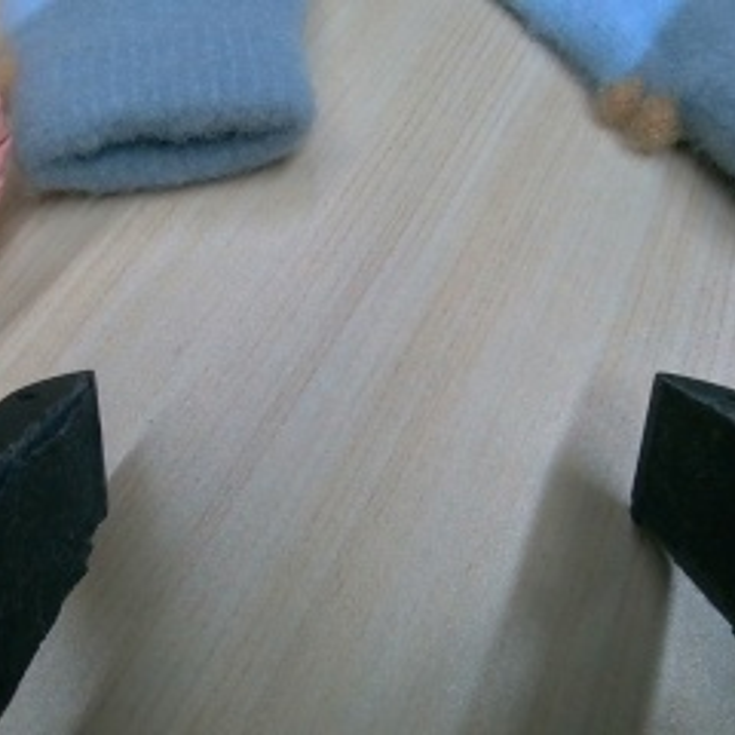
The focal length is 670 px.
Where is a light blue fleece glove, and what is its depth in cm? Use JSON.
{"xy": [160, 99], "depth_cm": 11.8}
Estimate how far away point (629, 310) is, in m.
0.120
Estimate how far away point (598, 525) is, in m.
0.102
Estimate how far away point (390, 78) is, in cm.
14.7
